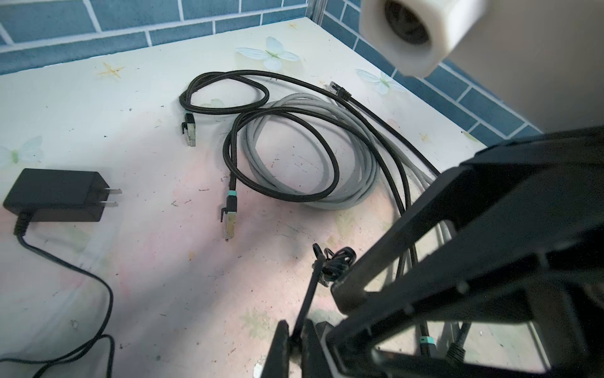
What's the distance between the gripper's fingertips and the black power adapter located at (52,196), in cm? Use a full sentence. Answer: From the fingertips, the distance to the black power adapter located at (52,196) comes to 21.0cm.
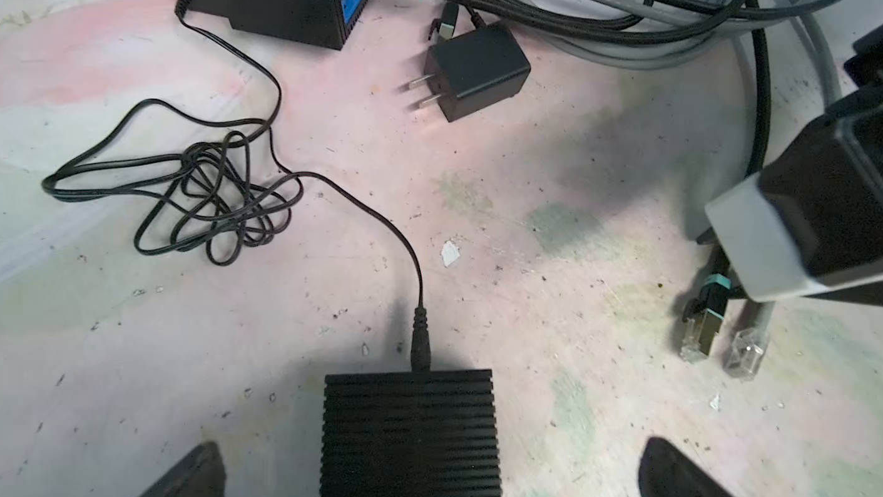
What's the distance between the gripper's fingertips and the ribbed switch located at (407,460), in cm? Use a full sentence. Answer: From the fingertips, the distance to the ribbed switch located at (407,460) comes to 6.9cm.
